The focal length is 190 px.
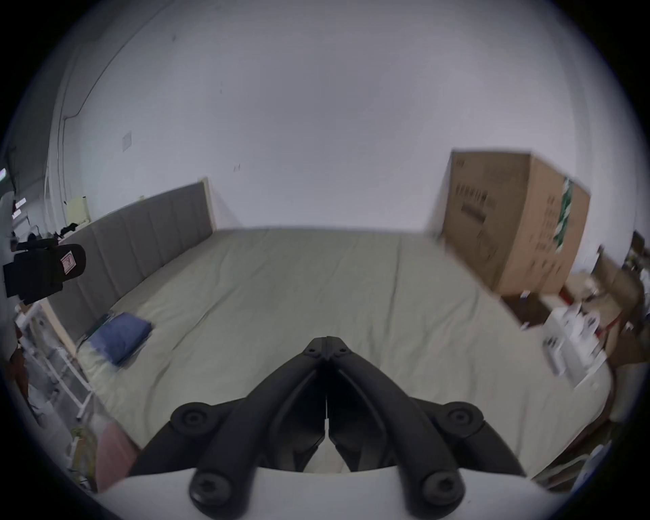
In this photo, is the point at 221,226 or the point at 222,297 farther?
the point at 221,226

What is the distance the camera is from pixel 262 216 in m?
1.15

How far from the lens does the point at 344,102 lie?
2.541 feet

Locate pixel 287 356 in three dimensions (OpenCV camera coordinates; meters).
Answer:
(-0.080, 0.209, 0.377)

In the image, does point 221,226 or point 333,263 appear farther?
point 221,226

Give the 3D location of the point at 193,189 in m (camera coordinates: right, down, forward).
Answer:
(-0.806, -0.436, 0.947)

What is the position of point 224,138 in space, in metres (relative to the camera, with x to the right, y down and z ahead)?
(-0.625, -0.757, 0.938)

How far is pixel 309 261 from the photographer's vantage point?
75.2cm

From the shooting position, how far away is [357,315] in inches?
19.08

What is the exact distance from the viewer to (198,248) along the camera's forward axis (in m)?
0.93

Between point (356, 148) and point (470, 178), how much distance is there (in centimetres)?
59.0

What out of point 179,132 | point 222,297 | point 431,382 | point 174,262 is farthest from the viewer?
point 179,132

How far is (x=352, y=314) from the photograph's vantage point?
0.49m

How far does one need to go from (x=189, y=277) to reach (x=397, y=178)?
43.78 inches

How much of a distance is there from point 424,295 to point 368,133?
2.717 feet

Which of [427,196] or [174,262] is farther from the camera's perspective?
[427,196]

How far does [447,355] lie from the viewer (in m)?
0.35

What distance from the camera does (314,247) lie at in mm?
876

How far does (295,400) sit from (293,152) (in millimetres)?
1114

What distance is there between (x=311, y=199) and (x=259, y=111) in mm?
625

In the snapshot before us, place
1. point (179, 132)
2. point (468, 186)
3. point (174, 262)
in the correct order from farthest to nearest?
point (179, 132), point (174, 262), point (468, 186)

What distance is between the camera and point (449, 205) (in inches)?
35.77

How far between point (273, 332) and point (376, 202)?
2.839ft
